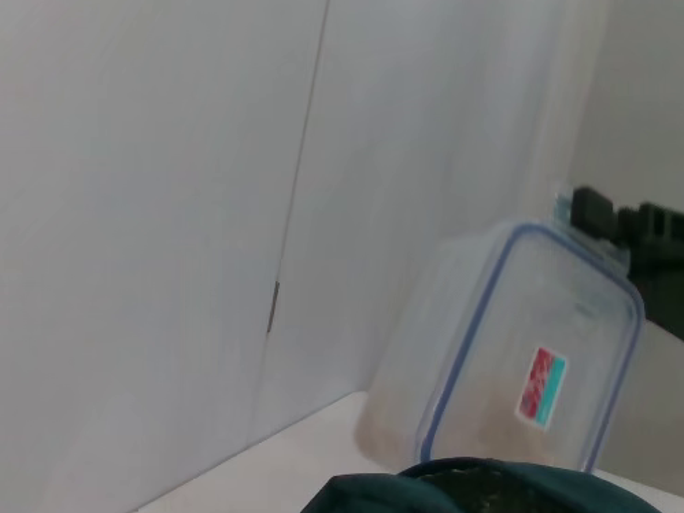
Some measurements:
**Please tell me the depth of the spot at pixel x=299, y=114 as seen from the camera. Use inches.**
Close to 24.6 in.

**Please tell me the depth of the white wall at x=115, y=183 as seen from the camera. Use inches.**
Close to 18.2 in.

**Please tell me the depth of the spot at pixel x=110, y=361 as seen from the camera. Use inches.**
Close to 19.7 in.

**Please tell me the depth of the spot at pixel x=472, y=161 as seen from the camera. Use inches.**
Close to 40.7 in.

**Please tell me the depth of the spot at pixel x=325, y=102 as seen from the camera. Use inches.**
Close to 25.8 in.

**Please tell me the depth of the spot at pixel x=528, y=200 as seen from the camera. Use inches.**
Close to 53.7 in.

